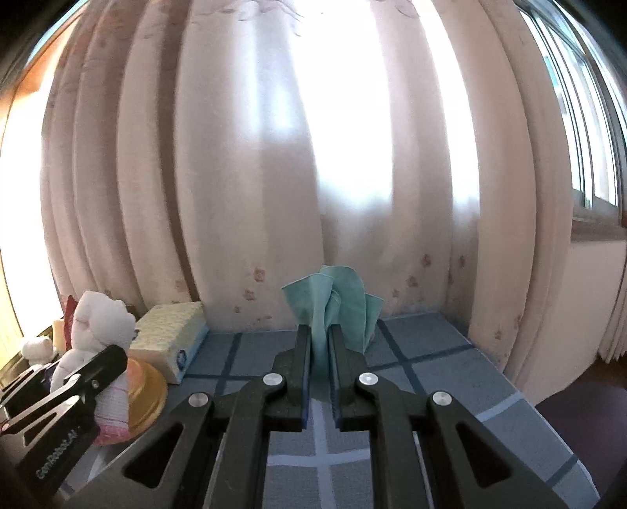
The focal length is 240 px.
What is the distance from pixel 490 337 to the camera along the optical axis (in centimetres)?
24.2

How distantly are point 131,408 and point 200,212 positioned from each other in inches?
9.65

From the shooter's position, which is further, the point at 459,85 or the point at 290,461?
the point at 459,85

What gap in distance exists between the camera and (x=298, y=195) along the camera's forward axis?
0.283 meters

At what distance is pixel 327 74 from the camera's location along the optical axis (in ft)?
0.807

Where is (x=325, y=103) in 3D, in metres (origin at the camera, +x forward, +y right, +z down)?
(0.259, 0.013, -0.215)

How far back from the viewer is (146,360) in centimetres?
21.1

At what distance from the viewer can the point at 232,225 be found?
295 millimetres

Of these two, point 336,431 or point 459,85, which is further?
point 459,85

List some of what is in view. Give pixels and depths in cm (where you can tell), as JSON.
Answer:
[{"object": "towel", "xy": [98, 333]}, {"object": "teal cloth", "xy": [337, 302], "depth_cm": 13.8}]

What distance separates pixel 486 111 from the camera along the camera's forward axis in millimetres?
174

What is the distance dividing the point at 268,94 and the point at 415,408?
1.043 feet

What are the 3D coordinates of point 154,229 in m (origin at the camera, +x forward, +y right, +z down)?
(0.283, -0.227, -0.056)

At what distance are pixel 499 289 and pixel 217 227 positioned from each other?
1.189 feet

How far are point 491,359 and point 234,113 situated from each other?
45.0 centimetres

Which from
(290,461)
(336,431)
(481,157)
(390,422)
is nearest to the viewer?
(390,422)

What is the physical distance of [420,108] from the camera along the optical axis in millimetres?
240

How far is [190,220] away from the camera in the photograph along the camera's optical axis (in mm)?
289
